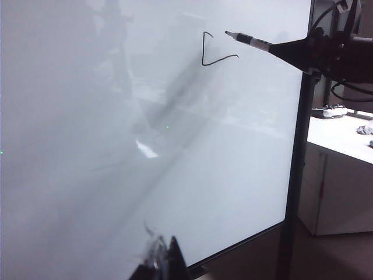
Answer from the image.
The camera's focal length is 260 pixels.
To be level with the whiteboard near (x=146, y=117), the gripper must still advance 35.5 cm.
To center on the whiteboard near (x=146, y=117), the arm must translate left.
